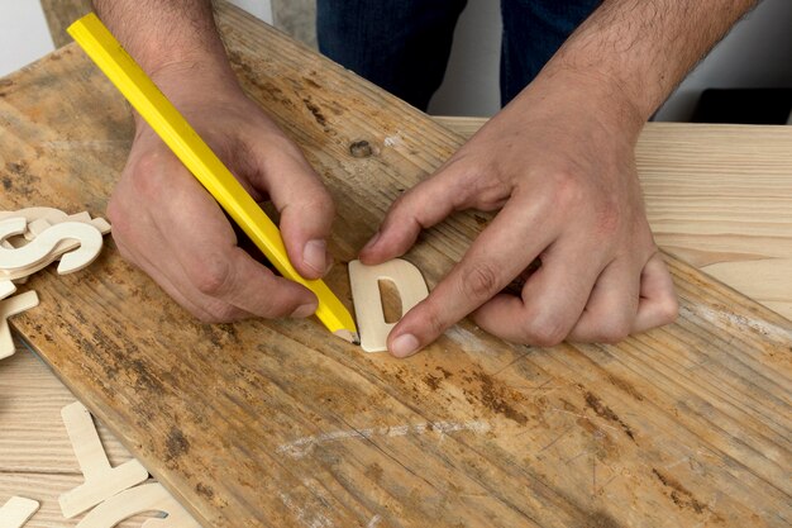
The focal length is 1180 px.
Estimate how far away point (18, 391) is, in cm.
53.0
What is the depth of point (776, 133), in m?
0.652
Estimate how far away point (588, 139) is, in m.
0.552
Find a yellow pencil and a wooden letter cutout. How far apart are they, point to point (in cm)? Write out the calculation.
Yellow pencil: at (203, 162), depth: about 50.5 cm
Wooden letter cutout: at (94, 465), depth: about 50.5 cm
Difference across the image: about 13.7 cm
Depth difference = 50.5 - 50.5 = 0.0 cm
Total distance = sqrt(difference across the image^2 + depth difference^2) = sqrt(13.7^2 + 0.0^2) = 13.7 cm
